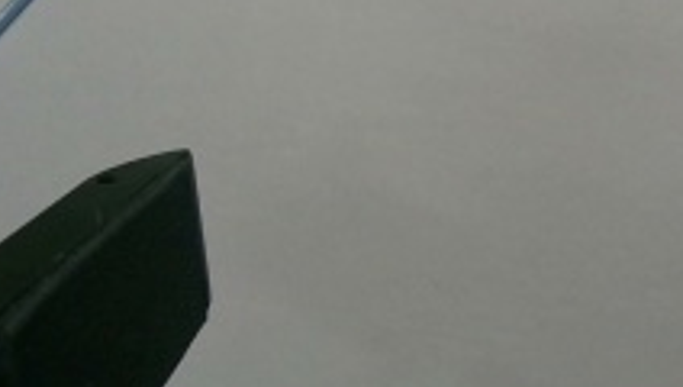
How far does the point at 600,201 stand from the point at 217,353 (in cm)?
10.9

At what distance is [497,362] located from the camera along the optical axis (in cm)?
17.3

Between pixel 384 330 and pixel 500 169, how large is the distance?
5.5cm

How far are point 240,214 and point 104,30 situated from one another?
0.097 metres

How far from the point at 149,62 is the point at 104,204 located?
0.177m

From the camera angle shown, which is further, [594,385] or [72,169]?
[72,169]

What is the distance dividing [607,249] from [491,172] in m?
0.040

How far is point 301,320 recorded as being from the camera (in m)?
0.192

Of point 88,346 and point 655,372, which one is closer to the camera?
point 88,346

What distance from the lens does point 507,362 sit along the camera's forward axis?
17.2 cm

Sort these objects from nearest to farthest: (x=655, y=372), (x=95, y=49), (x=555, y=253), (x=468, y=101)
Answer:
(x=655, y=372) → (x=555, y=253) → (x=468, y=101) → (x=95, y=49)

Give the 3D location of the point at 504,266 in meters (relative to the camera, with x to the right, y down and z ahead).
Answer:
(0.043, 0.019, 0.184)

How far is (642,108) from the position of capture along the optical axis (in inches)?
7.61

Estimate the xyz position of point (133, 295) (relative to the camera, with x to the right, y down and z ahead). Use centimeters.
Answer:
(-2.2, 1.1, 8.1)

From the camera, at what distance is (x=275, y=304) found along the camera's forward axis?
0.196 m

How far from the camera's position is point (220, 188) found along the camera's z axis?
0.218 meters

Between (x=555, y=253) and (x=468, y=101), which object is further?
(x=468, y=101)

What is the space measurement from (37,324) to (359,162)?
0.148 m

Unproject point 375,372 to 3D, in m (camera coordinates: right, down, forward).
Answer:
(0.009, 0.045, 0.180)

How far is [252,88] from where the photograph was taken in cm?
23.3

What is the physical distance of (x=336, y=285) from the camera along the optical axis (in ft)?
0.636

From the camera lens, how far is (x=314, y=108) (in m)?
0.224

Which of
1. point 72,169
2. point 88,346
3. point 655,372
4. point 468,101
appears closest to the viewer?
point 88,346
